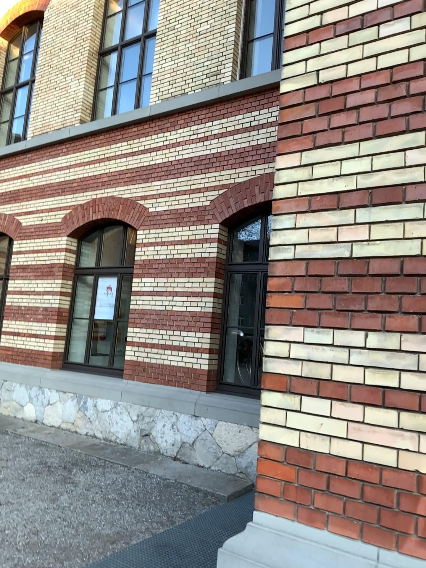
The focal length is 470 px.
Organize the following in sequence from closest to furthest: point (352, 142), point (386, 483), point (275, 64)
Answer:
point (386, 483) < point (352, 142) < point (275, 64)

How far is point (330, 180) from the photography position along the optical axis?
2.00m

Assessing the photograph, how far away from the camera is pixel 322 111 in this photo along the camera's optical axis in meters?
2.07

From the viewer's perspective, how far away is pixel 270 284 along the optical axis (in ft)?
6.87

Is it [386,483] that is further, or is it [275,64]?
[275,64]

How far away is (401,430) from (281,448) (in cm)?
49

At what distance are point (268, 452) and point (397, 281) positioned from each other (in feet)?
2.88

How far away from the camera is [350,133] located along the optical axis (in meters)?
1.98

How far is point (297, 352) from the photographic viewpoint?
6.46 ft

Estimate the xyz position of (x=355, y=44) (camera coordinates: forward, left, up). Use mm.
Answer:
(2035, -616, 1007)

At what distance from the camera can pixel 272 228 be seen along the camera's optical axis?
212 centimetres

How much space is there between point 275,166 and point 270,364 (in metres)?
0.90

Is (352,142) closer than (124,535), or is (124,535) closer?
(352,142)

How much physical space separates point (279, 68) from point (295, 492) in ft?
6.22

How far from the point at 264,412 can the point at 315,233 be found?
80 cm

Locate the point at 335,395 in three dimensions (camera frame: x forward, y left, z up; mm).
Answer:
(1849, -482, -459)

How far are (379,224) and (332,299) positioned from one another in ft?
1.14

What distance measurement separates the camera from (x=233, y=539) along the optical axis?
1.92 m

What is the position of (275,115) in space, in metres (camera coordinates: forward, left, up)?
(2.33, -0.31, 0.80)

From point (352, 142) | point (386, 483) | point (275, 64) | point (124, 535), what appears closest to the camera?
point (386, 483)

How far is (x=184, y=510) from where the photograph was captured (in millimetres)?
4422

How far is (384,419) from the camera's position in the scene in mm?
1729

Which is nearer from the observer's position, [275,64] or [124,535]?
[275,64]
